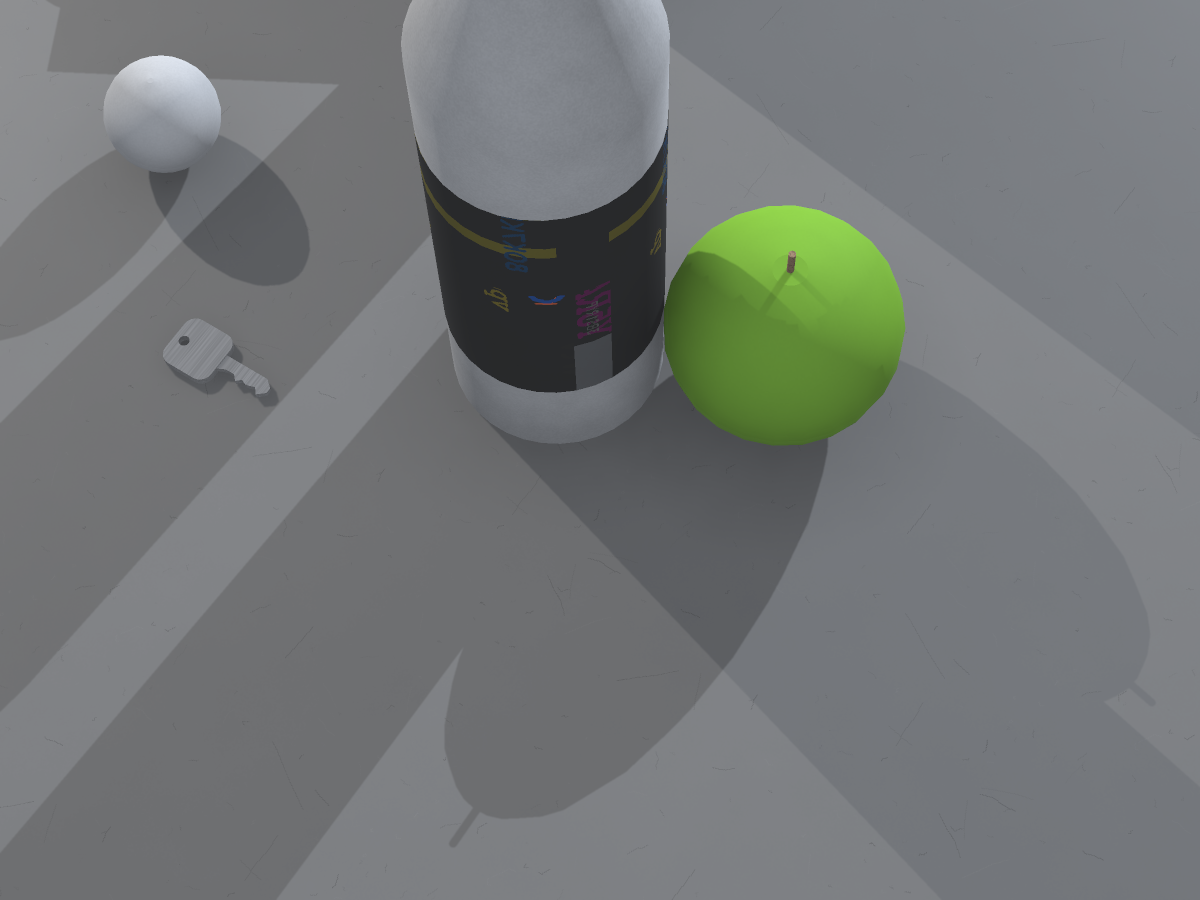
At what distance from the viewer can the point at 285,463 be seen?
0.758m

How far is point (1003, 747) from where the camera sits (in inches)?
27.93

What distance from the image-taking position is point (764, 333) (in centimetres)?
69.7

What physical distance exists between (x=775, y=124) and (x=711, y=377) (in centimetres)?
14.8

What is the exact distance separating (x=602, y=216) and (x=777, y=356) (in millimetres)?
95

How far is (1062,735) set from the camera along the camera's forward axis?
711mm

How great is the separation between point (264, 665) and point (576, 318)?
0.533ft

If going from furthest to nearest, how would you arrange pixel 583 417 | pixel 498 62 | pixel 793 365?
pixel 583 417
pixel 793 365
pixel 498 62

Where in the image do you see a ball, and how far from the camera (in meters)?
(162,114), 0.776 meters

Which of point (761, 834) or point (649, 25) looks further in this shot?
point (761, 834)

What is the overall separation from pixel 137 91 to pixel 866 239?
0.268 m

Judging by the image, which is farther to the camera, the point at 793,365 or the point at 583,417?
the point at 583,417

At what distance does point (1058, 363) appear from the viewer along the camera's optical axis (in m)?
0.770

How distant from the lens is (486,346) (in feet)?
2.322

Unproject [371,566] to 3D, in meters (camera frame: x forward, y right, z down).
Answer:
(0.741, -0.079, 0.040)

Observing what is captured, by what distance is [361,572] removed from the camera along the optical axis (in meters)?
0.740

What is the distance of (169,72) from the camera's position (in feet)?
2.560

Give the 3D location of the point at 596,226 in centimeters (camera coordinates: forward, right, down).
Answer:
(63.4, -0.1, -6.6)
